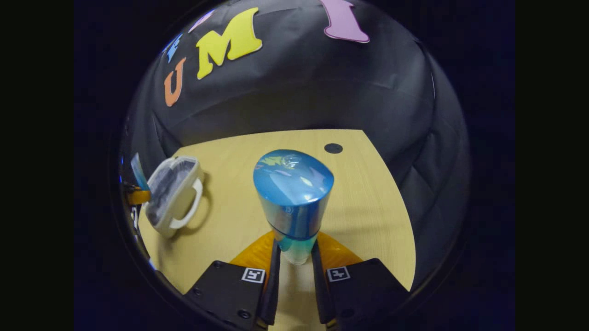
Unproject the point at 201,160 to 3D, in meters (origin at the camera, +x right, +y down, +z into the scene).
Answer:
(-0.337, -0.083, 0.506)

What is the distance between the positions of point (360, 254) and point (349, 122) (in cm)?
56.1

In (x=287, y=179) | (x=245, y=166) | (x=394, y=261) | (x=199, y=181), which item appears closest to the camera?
(x=287, y=179)

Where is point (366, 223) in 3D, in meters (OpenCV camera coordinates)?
(0.146, 0.094, 0.250)

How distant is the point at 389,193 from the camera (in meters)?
0.29

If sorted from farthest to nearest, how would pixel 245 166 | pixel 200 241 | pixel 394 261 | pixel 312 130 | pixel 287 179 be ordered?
pixel 312 130 > pixel 245 166 > pixel 200 241 > pixel 394 261 > pixel 287 179

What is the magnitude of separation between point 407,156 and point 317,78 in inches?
27.09

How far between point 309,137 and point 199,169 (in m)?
0.39

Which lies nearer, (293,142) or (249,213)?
(249,213)

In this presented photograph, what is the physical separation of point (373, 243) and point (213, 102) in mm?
753

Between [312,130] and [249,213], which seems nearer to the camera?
[249,213]

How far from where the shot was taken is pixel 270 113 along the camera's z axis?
56.0cm

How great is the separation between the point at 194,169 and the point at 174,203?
119 millimetres

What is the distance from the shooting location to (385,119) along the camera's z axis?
52.1 centimetres

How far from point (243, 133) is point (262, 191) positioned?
2.152 feet

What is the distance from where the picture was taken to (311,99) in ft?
1.63

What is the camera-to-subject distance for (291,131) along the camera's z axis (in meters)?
0.59

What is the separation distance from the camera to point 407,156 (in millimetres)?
673

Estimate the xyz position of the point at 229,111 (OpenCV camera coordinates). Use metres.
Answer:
(-0.258, -0.328, 0.550)

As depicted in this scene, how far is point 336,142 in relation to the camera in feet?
1.60

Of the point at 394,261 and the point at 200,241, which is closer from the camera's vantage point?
the point at 394,261

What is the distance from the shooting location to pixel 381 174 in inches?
13.73

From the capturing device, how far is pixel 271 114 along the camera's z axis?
0.56 meters
